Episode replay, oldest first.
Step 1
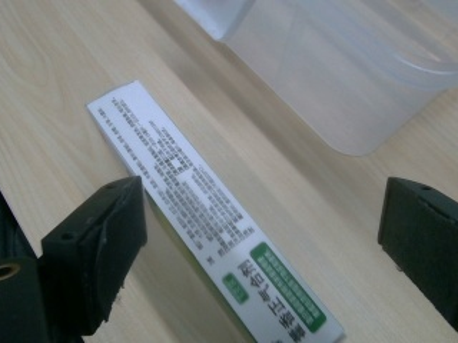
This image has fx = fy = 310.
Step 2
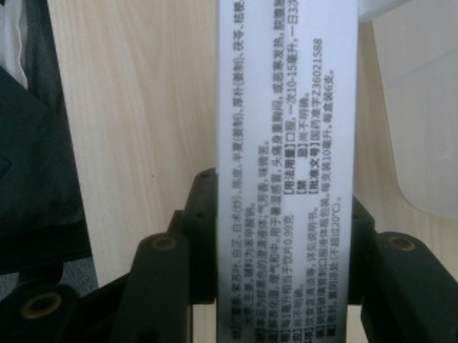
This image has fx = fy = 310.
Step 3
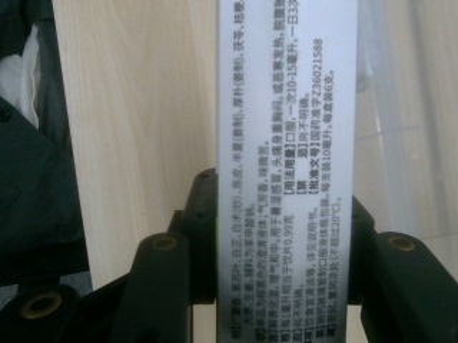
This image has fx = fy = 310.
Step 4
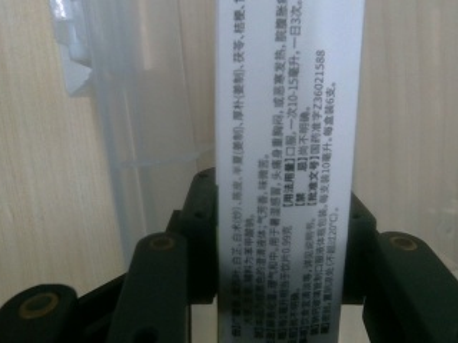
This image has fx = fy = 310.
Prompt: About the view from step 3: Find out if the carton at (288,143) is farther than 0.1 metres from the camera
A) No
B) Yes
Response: A

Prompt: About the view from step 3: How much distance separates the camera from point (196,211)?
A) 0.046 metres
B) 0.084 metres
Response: B

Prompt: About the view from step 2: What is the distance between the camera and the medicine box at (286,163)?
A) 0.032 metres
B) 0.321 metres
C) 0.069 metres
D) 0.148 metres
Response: C

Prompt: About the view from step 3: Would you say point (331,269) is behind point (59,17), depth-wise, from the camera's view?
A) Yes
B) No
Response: B

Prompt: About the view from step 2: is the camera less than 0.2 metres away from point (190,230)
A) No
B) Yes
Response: B

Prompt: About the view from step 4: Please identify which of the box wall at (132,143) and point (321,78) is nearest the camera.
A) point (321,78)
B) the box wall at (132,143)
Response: A

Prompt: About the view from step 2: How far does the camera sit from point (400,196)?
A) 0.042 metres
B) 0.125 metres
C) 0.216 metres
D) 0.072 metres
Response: C

